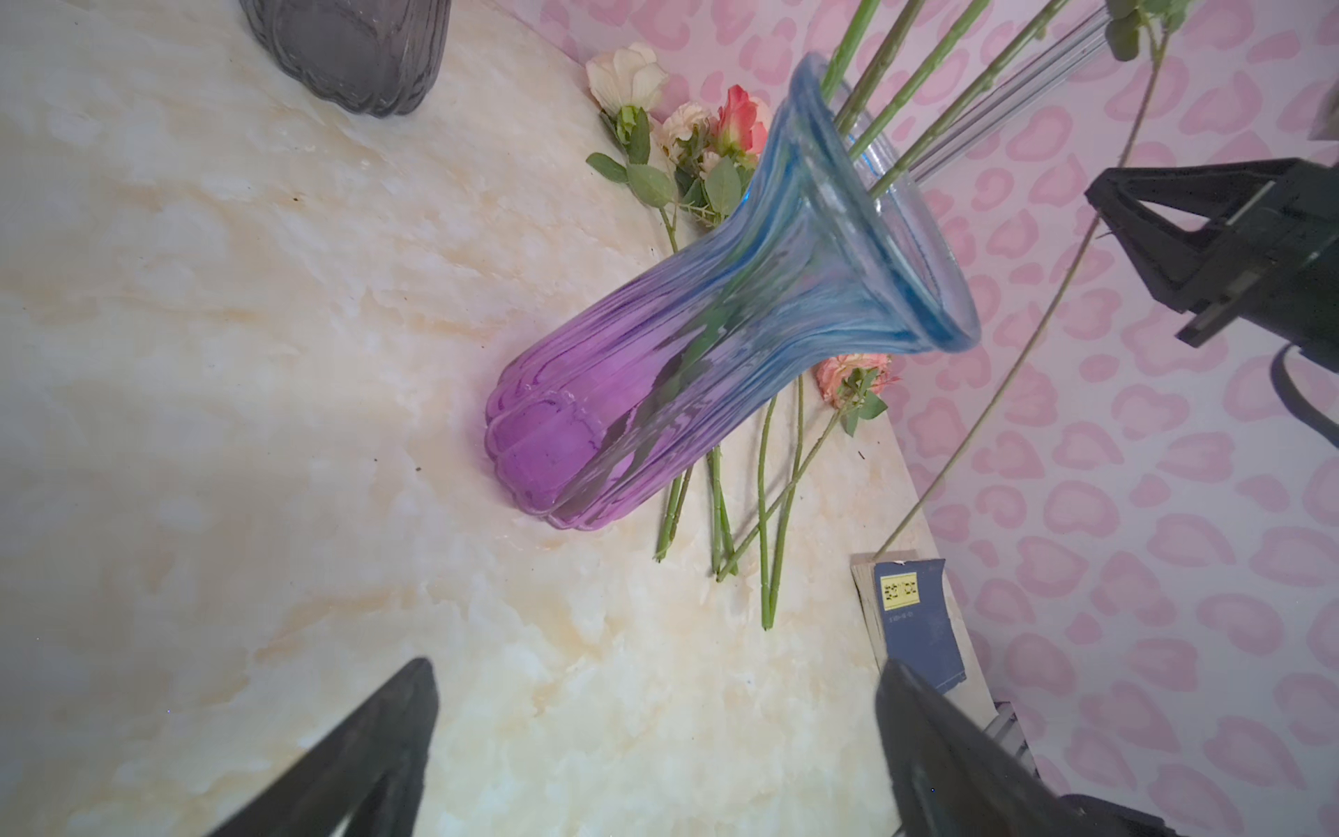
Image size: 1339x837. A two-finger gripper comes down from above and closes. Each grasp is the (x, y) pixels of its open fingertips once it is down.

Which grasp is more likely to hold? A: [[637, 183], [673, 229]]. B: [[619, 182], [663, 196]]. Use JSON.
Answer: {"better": "B", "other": "finger_hits_object"}

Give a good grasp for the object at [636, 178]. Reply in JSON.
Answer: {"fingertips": [[624, 160], [665, 232]]}

